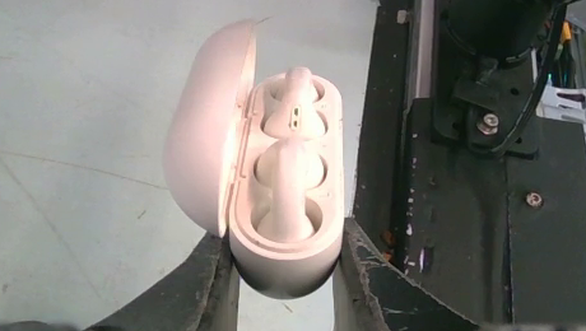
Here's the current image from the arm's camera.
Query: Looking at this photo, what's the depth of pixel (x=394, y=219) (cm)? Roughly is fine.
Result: 33cm
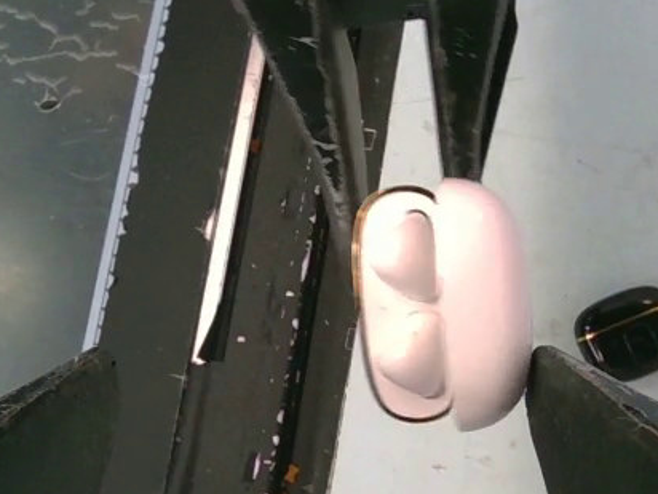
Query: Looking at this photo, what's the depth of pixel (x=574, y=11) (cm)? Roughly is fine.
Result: 42cm
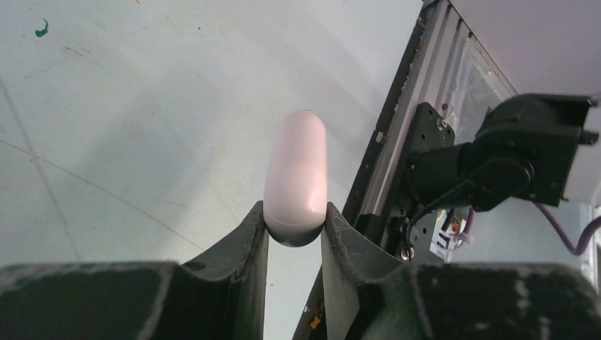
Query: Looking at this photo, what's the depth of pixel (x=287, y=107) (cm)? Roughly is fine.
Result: 27cm
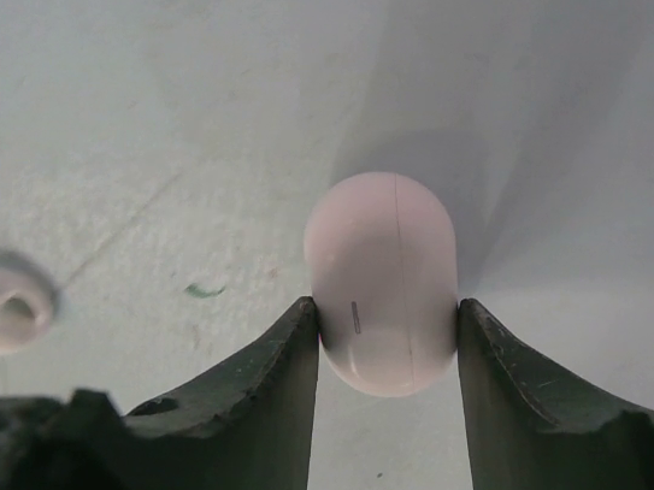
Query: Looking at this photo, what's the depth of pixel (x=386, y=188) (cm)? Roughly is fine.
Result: 13cm
